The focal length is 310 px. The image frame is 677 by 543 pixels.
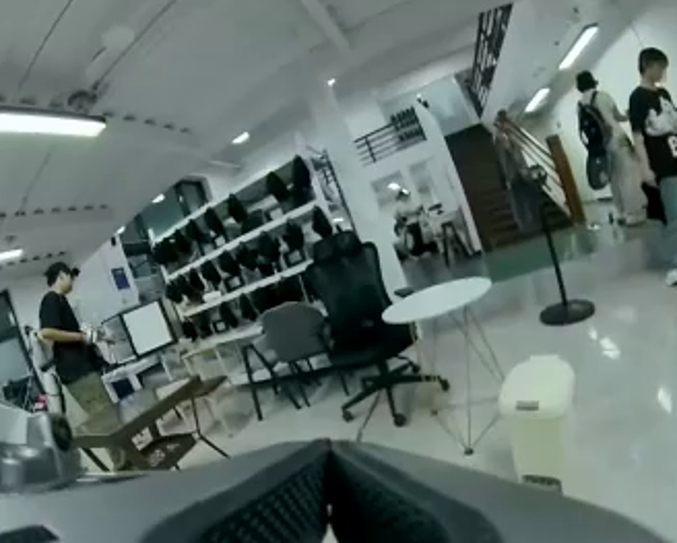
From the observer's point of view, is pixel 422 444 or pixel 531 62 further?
pixel 531 62

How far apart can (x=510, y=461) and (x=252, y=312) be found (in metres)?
2.244

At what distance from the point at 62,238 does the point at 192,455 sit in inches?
150.46

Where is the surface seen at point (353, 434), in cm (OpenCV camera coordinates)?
(9.0, 93.6, 165.6)

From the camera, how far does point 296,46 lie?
247.6 cm

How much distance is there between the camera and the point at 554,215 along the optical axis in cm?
402.9

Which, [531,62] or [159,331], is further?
[531,62]

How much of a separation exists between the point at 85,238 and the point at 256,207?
3.314 metres

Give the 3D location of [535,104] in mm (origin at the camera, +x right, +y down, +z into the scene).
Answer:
(3767, -3245, 5041)

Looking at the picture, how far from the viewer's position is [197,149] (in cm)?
317.7

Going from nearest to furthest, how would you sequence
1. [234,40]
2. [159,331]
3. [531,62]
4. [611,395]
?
[611,395], [234,40], [159,331], [531,62]

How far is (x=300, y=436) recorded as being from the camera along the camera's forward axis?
1816 mm

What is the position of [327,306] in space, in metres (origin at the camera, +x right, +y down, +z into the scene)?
(-0.075, 0.234, 2.062)

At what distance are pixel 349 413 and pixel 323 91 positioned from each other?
269.0 centimetres

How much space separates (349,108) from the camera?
26.448 feet

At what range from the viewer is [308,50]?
258.3 cm

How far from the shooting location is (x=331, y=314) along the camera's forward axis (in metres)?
2.052

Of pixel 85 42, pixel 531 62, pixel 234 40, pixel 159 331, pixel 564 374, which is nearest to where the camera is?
pixel 564 374

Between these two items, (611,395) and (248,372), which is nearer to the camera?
(611,395)

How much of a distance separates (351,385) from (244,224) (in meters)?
1.709

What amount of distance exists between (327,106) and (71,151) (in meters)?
2.548

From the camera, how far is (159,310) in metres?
2.546

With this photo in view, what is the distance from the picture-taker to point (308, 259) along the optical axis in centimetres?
252.5
